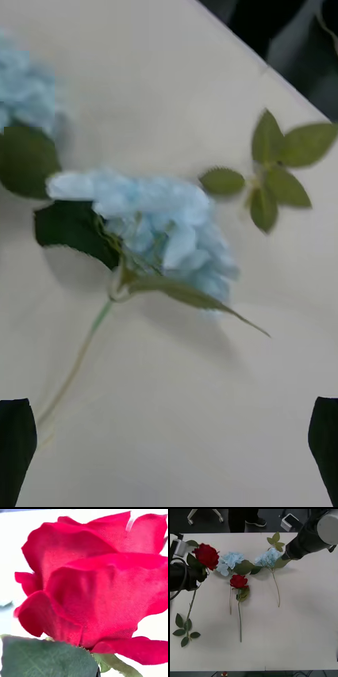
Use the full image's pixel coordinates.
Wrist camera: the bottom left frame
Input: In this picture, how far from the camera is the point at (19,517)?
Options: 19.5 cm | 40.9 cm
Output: 40.9 cm
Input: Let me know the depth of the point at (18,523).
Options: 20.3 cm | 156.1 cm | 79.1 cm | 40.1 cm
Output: 40.1 cm
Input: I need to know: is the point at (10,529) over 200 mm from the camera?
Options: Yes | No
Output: Yes
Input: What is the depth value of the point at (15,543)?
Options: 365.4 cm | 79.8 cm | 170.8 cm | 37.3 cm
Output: 37.3 cm
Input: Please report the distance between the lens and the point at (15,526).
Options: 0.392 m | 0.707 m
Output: 0.392 m
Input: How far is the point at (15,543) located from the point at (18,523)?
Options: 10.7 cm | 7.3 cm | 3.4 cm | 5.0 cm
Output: 7.3 cm
